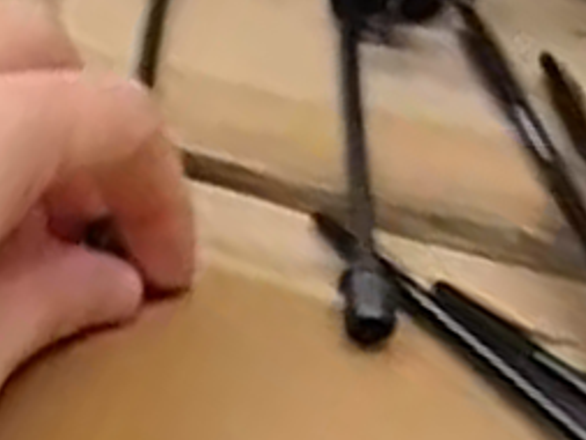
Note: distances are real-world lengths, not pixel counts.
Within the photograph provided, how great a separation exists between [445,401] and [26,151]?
8.9 cm

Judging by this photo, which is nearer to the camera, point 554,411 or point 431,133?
point 554,411

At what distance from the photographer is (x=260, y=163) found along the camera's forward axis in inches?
13.74

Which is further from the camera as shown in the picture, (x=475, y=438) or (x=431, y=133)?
(x=431, y=133)

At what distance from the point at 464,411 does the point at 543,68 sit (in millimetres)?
76

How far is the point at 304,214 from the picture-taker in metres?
0.344

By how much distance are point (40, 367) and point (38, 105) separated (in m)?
0.065

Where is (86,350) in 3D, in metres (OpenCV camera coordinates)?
(-0.037, 0.023, 0.322)

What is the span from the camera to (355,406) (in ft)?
1.023

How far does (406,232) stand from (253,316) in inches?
1.30

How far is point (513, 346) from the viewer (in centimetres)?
31.7

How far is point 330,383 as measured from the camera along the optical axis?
316mm

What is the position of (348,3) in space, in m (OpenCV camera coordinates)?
(0.011, -0.043, 0.360)

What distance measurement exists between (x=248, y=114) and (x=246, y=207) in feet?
0.068

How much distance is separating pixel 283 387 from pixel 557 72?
0.277ft

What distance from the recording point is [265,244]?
0.339 metres

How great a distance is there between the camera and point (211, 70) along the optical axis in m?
0.359

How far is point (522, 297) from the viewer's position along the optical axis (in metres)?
0.324

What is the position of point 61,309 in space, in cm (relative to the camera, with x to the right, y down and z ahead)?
(-3.9, 1.5, 30.7)

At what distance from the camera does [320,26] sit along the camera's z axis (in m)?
0.367
